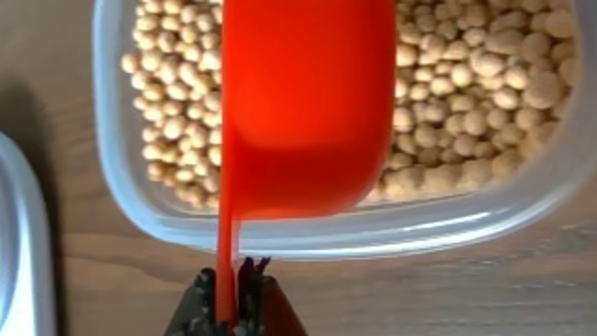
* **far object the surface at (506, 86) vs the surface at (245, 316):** surface at (506, 86)
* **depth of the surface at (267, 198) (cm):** 10.1
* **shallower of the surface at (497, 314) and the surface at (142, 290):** surface at (497, 314)
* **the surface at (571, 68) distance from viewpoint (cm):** 15.0
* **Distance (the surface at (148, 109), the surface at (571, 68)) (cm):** 13.1
